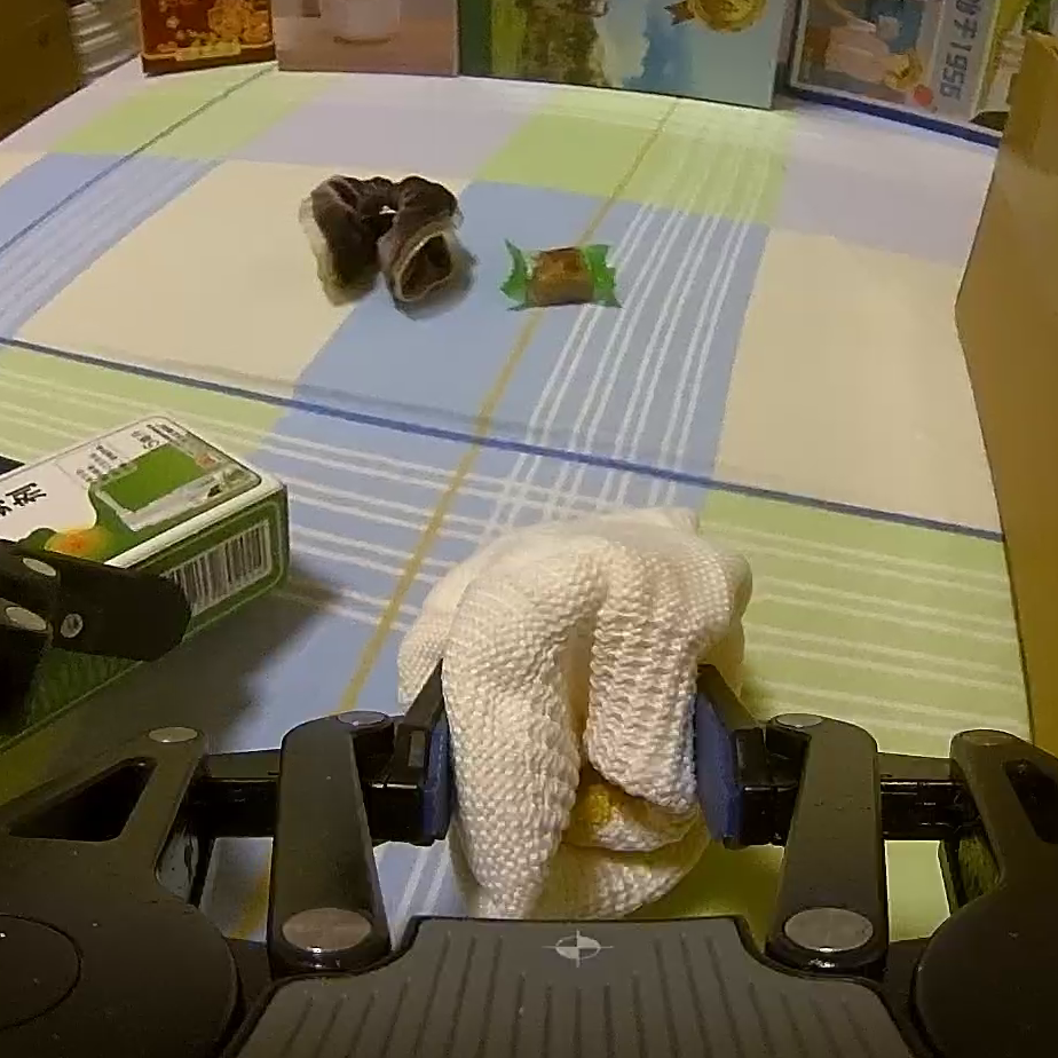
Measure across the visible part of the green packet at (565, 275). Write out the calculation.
Real size: about 4.0 cm
Edges: (508, 275), (614, 275)
Size in pixels = 614 - 508 = 106 px
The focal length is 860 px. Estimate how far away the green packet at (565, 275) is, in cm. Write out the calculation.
Depth = focal length * real size / size in pixels = 860 * 4.0 / 106 = 32.5 cm
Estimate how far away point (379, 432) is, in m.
0.269
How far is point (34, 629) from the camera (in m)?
0.110
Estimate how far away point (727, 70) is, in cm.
47.2
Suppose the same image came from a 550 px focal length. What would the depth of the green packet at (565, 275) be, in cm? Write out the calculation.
Depth = focal length * real size / size in pixels = 550 * 4.0 / 106 = 20.8 cm
